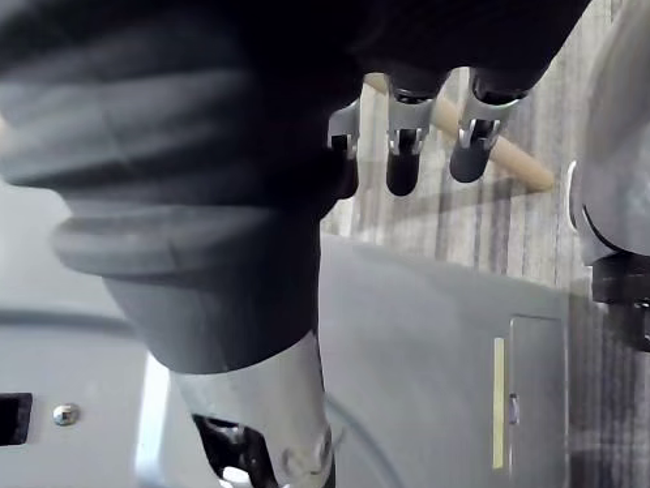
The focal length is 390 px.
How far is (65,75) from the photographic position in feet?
0.15

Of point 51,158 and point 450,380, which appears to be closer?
point 51,158

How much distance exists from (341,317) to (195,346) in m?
0.14

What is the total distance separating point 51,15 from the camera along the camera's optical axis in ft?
0.13

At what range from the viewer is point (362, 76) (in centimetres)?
6.3

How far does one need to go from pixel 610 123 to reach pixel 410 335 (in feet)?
0.55

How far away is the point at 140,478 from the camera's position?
13.9 centimetres

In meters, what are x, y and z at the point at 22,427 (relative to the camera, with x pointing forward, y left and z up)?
(0.124, 0.095, -0.058)

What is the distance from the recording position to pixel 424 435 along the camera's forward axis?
22.6cm

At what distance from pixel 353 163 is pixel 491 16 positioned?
77 millimetres

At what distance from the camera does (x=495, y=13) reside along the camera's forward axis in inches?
2.63

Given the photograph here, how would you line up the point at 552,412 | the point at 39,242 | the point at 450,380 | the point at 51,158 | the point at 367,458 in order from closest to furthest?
1. the point at 51,158
2. the point at 39,242
3. the point at 367,458
4. the point at 450,380
5. the point at 552,412

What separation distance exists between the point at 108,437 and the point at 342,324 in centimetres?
10.9

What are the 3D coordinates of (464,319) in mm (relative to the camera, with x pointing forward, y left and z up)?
(267, -98, -52)

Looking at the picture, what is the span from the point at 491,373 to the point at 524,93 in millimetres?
223

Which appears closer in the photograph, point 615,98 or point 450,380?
point 615,98

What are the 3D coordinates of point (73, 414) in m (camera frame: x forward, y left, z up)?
(0.130, 0.083, -0.056)

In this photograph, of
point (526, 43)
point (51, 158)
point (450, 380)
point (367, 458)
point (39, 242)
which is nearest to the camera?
point (51, 158)

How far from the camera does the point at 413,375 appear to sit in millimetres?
227

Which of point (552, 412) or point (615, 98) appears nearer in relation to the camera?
point (615, 98)

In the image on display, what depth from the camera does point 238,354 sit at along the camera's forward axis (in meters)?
0.06

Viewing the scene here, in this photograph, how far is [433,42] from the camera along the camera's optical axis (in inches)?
2.75

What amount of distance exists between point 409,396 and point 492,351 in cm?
9.8
